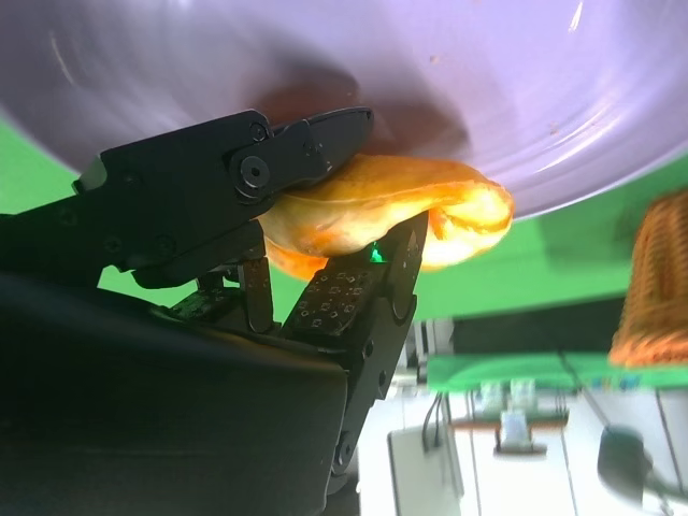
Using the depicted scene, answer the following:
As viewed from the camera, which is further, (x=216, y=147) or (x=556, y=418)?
(x=556, y=418)

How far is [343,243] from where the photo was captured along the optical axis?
14.7 centimetres

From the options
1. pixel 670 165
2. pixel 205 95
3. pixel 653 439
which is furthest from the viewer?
pixel 653 439

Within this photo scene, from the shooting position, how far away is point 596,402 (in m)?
1.67

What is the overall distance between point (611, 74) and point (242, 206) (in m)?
0.12

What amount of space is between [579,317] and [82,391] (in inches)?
33.37

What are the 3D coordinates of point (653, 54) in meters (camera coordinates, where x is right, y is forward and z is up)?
(0.093, 0.126, 0.062)

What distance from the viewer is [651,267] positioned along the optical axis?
0.667 ft

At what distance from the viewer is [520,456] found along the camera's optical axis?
1003mm

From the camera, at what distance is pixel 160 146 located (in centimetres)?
9.4

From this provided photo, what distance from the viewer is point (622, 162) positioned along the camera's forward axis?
0.490 ft

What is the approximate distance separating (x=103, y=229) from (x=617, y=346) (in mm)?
231

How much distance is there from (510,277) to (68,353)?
35.2 cm

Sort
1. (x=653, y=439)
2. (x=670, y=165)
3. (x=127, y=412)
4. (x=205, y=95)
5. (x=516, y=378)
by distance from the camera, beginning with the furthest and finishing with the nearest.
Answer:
1. (x=653, y=439)
2. (x=516, y=378)
3. (x=670, y=165)
4. (x=205, y=95)
5. (x=127, y=412)

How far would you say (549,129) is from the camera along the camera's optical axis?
0.521 feet

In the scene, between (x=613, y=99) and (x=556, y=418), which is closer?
(x=613, y=99)

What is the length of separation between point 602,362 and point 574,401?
46.29 inches

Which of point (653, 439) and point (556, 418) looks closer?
point (556, 418)

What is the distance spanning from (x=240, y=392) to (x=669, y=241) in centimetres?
21.8

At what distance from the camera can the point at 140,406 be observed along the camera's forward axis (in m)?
0.07

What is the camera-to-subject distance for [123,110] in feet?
0.43

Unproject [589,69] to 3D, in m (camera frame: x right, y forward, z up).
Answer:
(0.077, 0.132, 0.060)

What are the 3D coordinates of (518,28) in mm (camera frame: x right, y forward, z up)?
(48, 116, 64)
